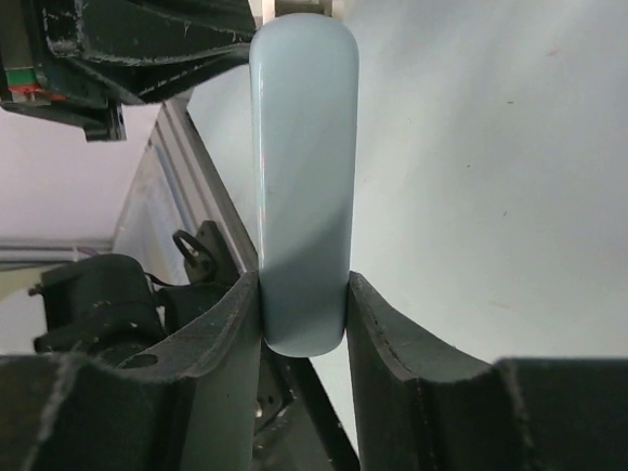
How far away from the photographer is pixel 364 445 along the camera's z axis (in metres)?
0.107

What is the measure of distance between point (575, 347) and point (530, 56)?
0.453ft

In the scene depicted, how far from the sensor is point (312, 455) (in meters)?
0.302

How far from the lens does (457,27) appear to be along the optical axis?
237 millimetres

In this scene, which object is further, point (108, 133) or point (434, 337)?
point (108, 133)

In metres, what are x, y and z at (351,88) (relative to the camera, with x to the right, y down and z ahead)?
(0.009, -0.036, 0.103)

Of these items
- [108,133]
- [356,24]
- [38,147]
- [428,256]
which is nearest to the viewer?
[108,133]

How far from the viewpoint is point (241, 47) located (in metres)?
0.186

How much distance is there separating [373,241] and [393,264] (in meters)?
0.022

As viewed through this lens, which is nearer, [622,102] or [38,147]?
[622,102]

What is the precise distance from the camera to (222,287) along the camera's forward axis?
1.266ft

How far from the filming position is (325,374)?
11.90 inches

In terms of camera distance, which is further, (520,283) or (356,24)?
(356,24)

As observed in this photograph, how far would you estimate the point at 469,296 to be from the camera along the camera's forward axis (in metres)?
0.223

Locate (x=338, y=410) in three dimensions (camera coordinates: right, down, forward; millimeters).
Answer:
(17, 120, 291)

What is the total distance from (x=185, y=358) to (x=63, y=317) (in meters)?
0.264

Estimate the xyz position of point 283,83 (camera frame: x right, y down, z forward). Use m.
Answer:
(-0.007, -0.036, 0.100)

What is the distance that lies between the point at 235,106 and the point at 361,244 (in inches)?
8.51

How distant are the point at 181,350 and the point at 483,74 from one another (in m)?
0.213

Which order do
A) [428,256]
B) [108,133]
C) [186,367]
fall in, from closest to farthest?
1. [186,367]
2. [108,133]
3. [428,256]

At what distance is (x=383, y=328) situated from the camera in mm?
93

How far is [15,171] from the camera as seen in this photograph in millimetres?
516

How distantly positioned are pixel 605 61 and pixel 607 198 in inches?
2.35
